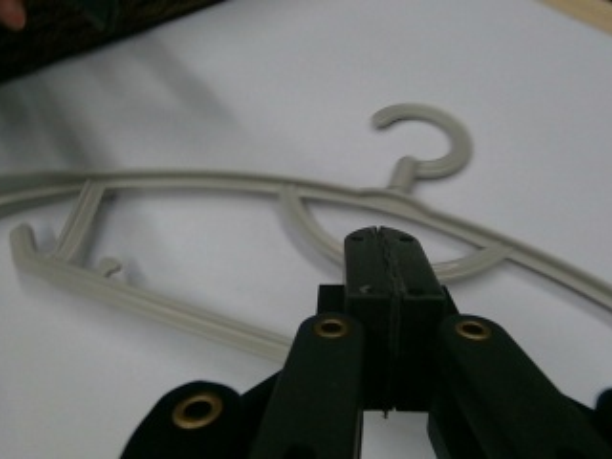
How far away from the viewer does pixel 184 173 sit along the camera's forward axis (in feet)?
0.825

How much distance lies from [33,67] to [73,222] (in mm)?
157

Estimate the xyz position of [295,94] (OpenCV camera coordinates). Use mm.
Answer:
(-7, -94, 289)

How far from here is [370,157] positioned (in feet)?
0.825

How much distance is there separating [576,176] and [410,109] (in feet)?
0.360

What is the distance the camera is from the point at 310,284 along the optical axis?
20.6 cm

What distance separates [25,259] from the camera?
22.3cm

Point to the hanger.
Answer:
(220, 184)

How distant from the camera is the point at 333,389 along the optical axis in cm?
5.4

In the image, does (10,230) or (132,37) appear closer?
(10,230)

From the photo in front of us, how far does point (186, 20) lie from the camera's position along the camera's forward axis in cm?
34.9

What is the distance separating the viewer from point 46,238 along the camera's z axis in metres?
0.233

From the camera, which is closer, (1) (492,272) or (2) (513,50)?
(1) (492,272)

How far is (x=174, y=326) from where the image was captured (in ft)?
0.651

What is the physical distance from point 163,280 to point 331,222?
0.091 metres

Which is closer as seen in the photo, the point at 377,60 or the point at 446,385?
the point at 446,385

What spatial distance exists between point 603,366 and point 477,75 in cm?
20.8

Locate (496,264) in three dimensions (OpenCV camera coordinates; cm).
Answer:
(9.7, 1.8, 20.4)
